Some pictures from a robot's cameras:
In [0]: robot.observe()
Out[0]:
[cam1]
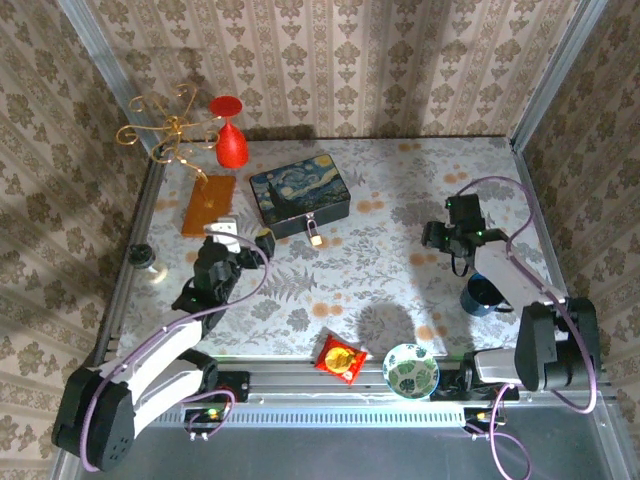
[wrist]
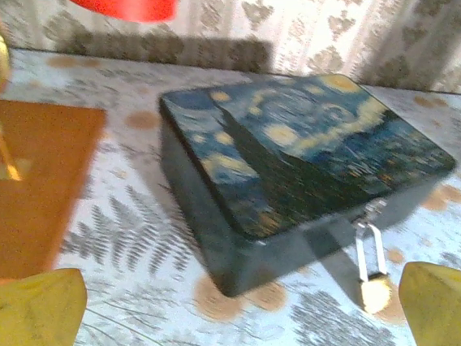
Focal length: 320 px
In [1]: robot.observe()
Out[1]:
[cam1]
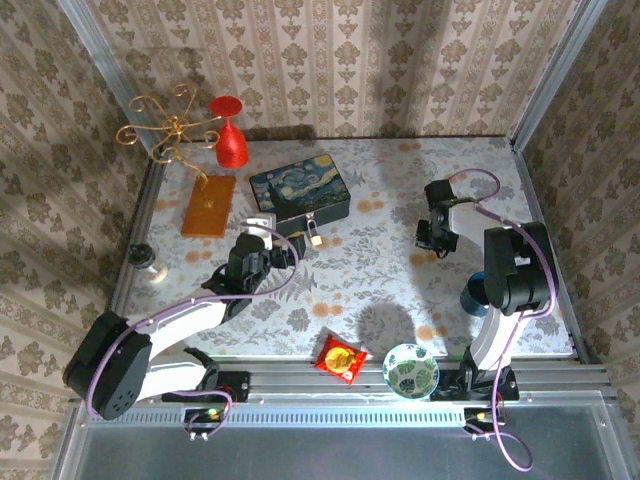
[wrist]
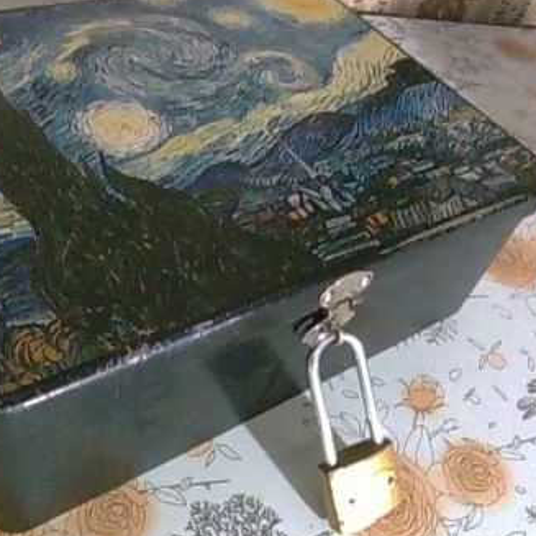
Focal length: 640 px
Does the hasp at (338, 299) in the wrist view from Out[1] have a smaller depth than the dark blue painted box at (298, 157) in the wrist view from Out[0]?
Yep

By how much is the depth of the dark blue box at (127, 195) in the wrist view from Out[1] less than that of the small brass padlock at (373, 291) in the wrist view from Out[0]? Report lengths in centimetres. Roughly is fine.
5 centimetres

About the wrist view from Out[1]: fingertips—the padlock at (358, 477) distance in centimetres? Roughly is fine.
~14 centimetres

